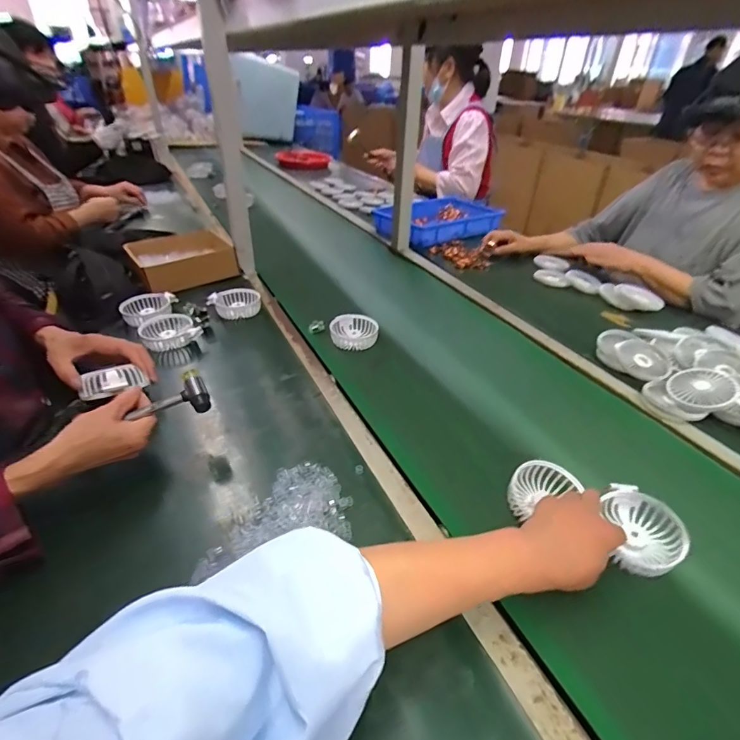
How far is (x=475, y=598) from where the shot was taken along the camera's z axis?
0.341 metres

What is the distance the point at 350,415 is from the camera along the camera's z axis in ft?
2.068

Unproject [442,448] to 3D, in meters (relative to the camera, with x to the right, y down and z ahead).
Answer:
(0.123, 0.133, 0.722)

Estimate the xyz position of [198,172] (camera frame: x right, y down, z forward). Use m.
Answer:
(-0.810, -0.933, 2.014)

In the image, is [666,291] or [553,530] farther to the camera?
[666,291]

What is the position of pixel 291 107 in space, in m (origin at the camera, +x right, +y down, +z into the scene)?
(-0.464, -1.545, 2.505)

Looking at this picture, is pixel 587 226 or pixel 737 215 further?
pixel 587 226

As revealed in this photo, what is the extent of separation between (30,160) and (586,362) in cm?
186.0

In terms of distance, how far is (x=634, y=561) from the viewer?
45.1 centimetres

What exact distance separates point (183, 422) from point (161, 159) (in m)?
1.911

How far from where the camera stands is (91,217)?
1.402 metres

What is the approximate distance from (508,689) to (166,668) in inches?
11.25

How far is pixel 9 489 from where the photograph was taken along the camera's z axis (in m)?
0.429

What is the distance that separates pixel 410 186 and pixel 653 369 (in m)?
0.691

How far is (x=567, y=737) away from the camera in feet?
1.105

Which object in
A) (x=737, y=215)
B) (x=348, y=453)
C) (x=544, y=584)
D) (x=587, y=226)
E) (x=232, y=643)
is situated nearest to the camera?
(x=232, y=643)

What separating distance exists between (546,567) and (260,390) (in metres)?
0.464

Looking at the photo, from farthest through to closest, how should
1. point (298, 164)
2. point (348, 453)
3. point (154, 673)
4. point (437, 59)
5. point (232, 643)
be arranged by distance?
point (298, 164), point (437, 59), point (348, 453), point (232, 643), point (154, 673)

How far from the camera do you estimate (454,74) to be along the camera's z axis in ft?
4.668

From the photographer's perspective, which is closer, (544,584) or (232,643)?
(232,643)

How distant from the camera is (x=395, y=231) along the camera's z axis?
3.779 ft

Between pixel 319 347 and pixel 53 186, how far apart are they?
1.304 m

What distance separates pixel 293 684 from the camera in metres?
0.228
